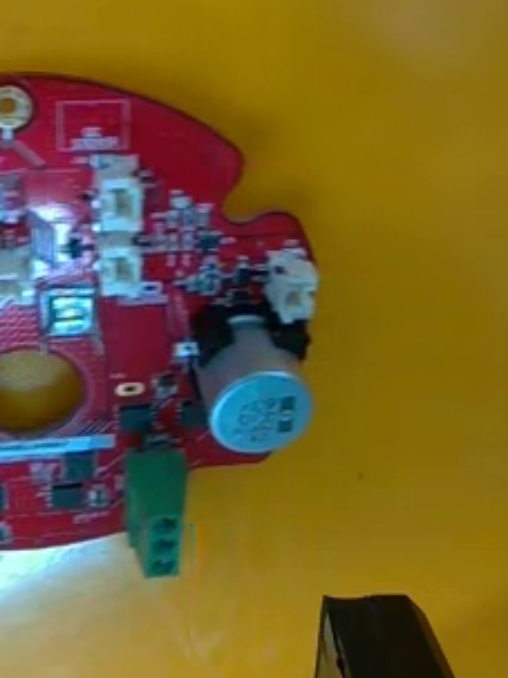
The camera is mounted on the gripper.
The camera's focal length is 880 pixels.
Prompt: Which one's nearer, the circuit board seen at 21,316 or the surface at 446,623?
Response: the circuit board seen at 21,316

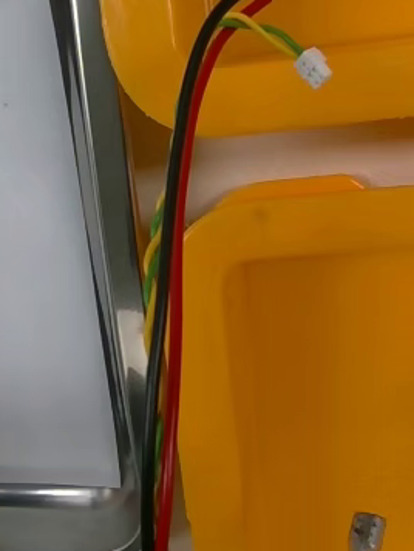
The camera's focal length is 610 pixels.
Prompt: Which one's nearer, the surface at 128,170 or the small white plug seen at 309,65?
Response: the small white plug seen at 309,65

